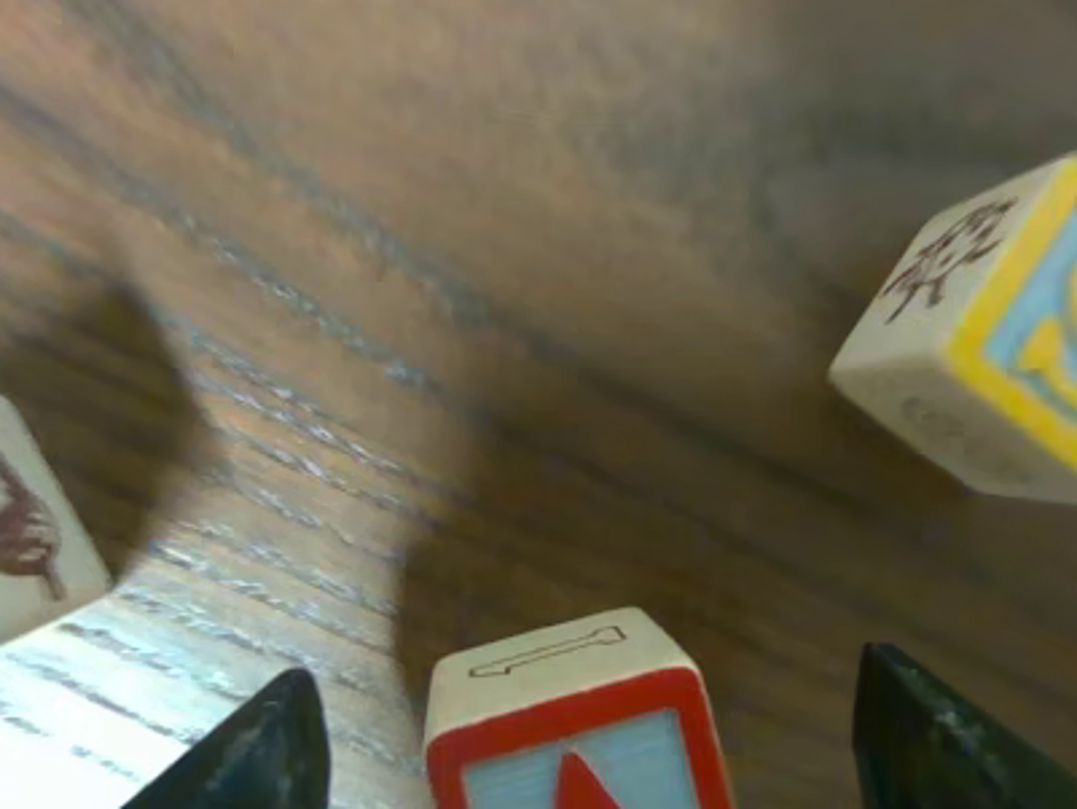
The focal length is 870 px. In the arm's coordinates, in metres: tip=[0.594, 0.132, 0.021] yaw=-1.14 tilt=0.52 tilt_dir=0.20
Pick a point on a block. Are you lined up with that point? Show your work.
Block: at (573, 748)
Spot straight below the gripper: (566, 738)
Gap right in the image ≈ 0.000 m
Gap up in the image ≈ 0.001 m
Image right, in the arm's axes = (cos(yaw), sin(yaw)) = (cos(-1.14), sin(-1.14)) = (0.418, -0.909)
Image up, in the arm's axes = (-sin(yaw), cos(yaw)) = (0.909, 0.418)
Move = gap right · image right + gap up · image up = 0.000 · (0.418, -0.909) + 0.001 · (0.909, 0.418) = (0.001, 0.000) m
Target = tip + move = (0.594, 0.132) + (0.001, 0.000) = (0.595, 0.132) m
Distance to move = √(0.001² + 0.000²) = 0.001 m
Lined up (within 0.02 m)? 0.001 < 0.02, so yes
